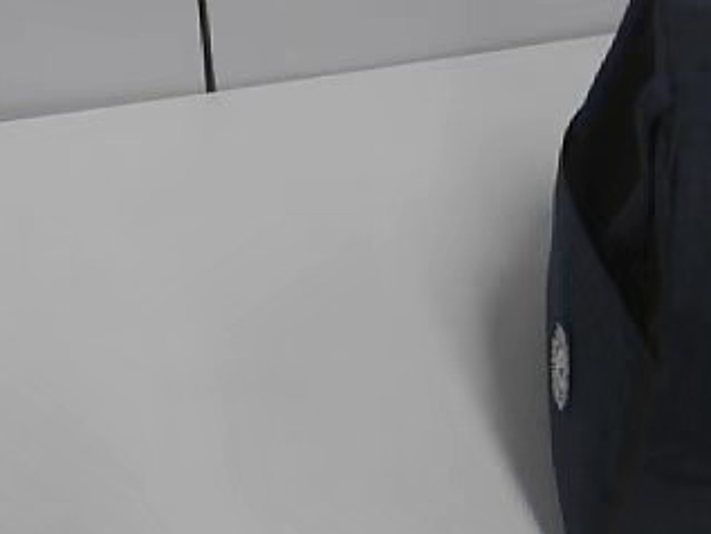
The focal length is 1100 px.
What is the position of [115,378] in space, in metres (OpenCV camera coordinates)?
(-0.110, 0.051, 0.499)

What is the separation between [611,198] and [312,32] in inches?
13.14

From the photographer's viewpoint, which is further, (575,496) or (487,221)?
(487,221)

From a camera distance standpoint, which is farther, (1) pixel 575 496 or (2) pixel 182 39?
(2) pixel 182 39

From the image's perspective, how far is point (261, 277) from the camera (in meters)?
0.553

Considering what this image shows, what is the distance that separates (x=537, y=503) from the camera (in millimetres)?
450

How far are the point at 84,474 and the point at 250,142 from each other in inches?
9.84

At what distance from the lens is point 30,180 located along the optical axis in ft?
2.006

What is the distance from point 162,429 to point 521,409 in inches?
6.19

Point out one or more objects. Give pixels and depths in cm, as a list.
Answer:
- small pale round badge (559,364): 44.1 cm

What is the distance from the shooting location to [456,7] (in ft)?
2.317

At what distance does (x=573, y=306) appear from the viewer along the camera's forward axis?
42.0cm

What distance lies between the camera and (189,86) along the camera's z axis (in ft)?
2.281

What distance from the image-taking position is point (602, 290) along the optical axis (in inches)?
15.26

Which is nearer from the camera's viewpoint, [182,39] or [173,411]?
[173,411]

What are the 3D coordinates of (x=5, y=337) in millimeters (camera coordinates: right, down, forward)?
(-167, 34, 517)

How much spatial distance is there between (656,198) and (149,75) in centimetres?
41.1

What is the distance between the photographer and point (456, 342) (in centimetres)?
51.9
